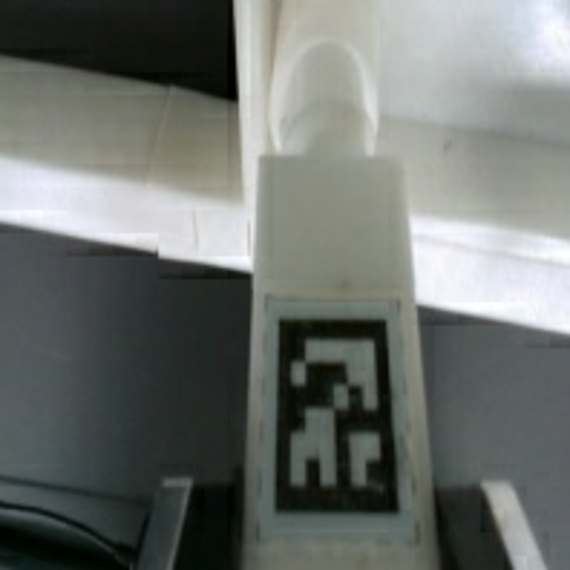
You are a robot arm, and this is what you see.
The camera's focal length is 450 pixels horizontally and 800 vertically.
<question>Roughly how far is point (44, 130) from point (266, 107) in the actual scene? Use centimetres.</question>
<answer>9.0 centimeters</answer>
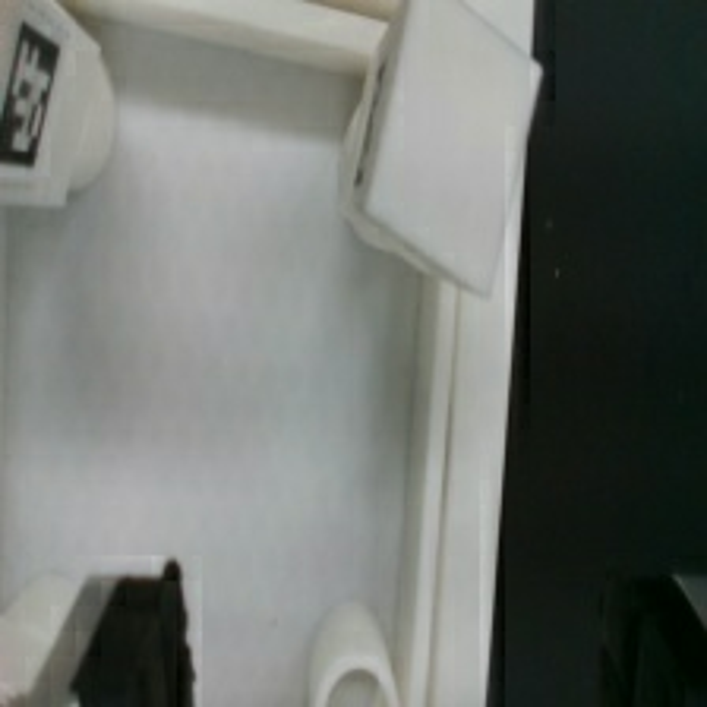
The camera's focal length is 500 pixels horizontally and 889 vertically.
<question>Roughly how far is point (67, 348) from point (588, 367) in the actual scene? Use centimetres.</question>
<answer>21.1 centimeters</answer>
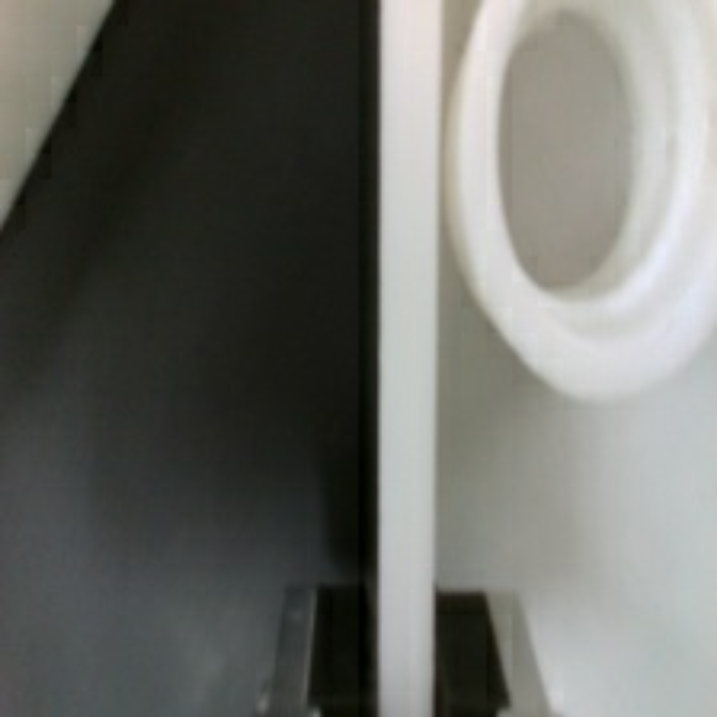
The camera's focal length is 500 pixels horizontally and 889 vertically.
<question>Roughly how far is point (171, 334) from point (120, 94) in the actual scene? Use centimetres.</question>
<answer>2.6 centimeters</answer>
